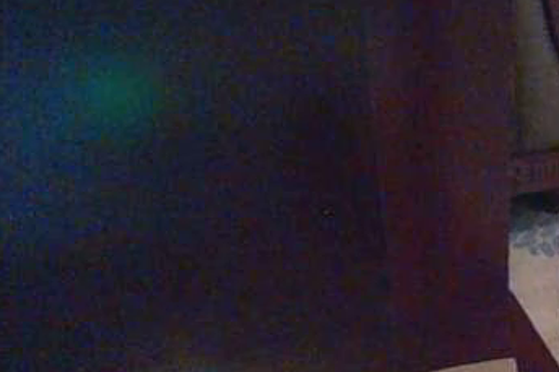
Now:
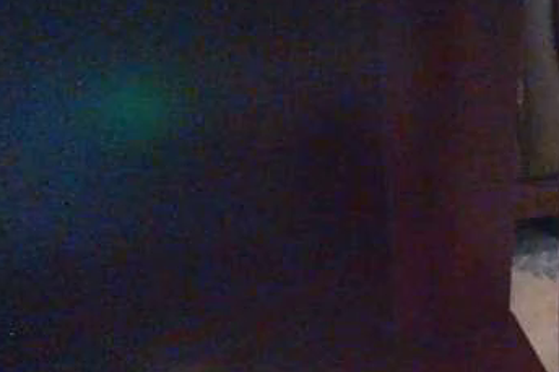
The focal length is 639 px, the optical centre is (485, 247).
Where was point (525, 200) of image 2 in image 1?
[519, 176]
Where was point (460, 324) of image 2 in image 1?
[458, 305]
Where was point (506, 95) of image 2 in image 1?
[497, 67]
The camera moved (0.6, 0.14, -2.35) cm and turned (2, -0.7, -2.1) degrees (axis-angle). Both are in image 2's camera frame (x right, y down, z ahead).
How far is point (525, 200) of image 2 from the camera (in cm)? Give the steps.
Same point in image 1: (519, 176)
Lens distortion: small
Without the rotation = (519, 176) rotated by (-2, 0.7, 2.1) degrees = (529, 200)
Disparity in x = 529 - 525 = 4 px, too small to triangulate
Depth ≈ 132.1 cm
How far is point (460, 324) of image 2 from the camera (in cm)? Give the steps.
Same point in image 1: (458, 305)
Lens distortion: small
Without the rotation = (458, 305) rotated by (-2, 0.7, 2.1) degrees = (463, 327)
Disparity in x = 463 - 460 = 3 px, too small to triangulate
Depth ≈ 93.1 cm
